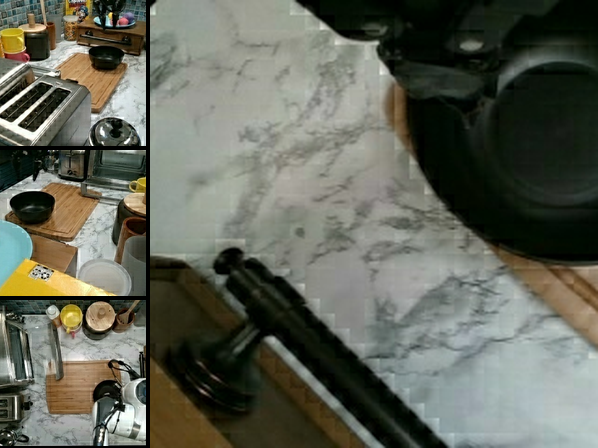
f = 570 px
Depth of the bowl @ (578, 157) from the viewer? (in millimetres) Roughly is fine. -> 334mm
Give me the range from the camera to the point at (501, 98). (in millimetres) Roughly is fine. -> 349mm
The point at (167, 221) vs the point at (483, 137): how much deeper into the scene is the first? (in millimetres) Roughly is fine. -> 74mm
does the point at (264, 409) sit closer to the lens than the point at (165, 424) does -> No
